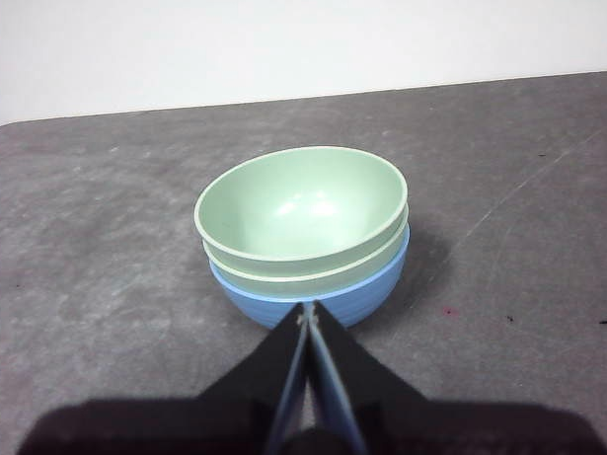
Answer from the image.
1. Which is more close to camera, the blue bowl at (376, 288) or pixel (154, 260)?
the blue bowl at (376, 288)
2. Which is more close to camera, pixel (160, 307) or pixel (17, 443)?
pixel (17, 443)
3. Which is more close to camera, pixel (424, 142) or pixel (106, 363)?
pixel (106, 363)
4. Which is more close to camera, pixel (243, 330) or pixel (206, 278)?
pixel (243, 330)
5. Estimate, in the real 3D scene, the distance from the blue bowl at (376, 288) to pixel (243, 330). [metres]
0.107 m
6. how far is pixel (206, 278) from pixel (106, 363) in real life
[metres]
0.099 m
